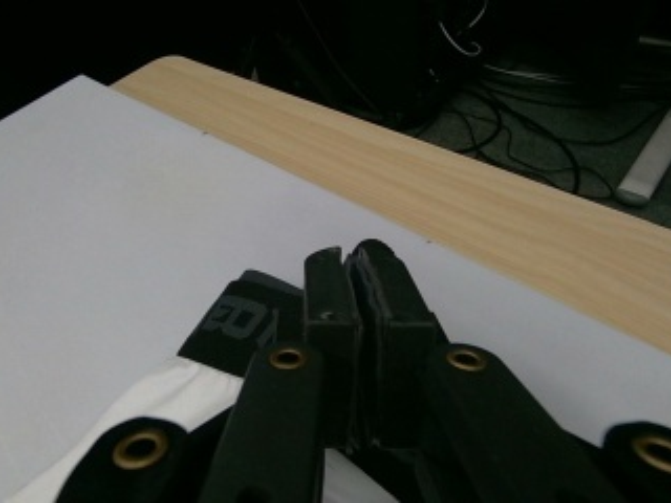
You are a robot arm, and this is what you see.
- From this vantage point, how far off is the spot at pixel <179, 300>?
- 24.6 centimeters
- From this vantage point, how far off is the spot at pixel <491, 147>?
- 133.7 centimeters
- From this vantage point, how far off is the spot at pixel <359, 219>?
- 27.5 centimeters
